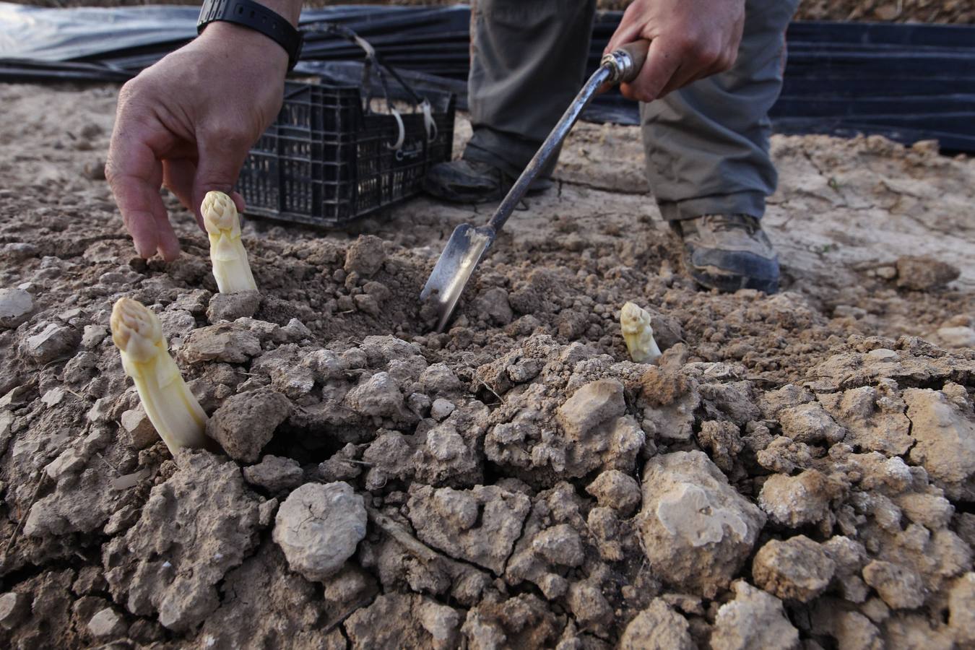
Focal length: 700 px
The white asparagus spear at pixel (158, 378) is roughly 3.0 centimeters across.
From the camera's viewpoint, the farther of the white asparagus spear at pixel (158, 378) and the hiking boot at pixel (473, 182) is the hiking boot.
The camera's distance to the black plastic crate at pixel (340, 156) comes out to 94.6 centimeters.
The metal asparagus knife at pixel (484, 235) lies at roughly 72.7 centimeters from the camera.
